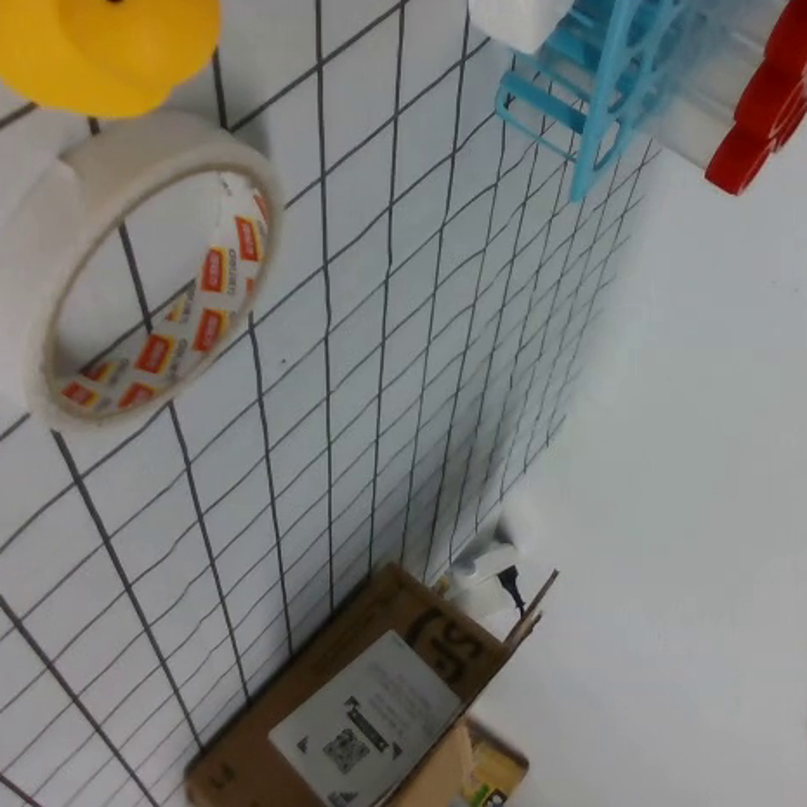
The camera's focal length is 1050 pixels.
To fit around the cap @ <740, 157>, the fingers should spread 0.7 inches.
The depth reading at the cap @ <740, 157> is 17.1 inches.
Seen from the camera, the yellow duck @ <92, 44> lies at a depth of 8.1 inches.
